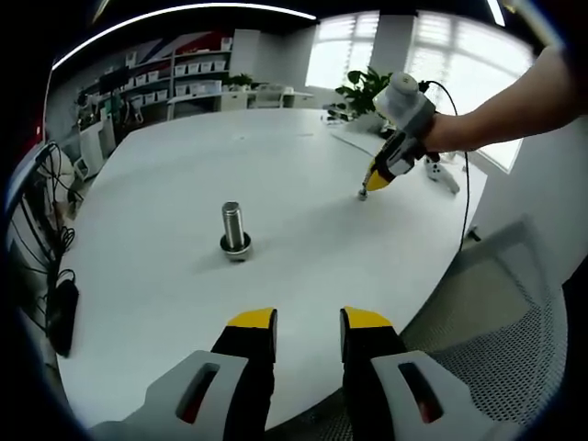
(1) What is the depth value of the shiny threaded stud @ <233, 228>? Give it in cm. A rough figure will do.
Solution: 19 cm
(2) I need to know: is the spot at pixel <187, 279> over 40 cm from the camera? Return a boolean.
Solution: false
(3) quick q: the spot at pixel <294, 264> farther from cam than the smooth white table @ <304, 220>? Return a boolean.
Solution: false
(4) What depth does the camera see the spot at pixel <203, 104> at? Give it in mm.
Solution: 3485 mm
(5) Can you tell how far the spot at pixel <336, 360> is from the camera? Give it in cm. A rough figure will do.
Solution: 14 cm
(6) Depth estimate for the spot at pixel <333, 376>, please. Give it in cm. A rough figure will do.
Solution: 13 cm
